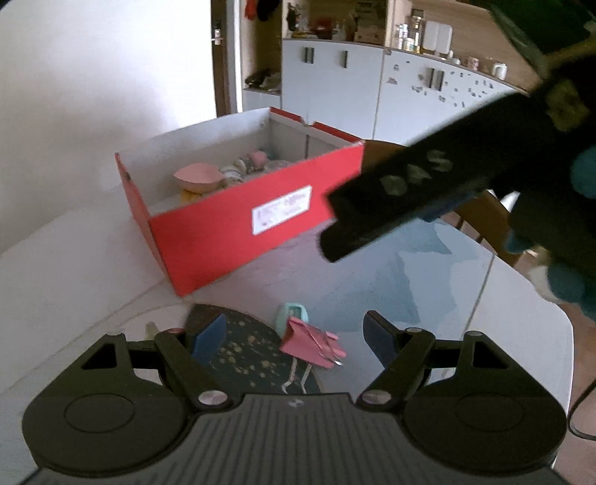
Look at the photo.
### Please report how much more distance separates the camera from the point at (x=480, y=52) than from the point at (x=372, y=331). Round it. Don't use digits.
One hundred thirteen centimetres.

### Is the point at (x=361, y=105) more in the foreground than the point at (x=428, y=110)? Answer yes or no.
No.

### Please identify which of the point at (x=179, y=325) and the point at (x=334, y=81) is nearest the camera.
The point at (x=179, y=325).

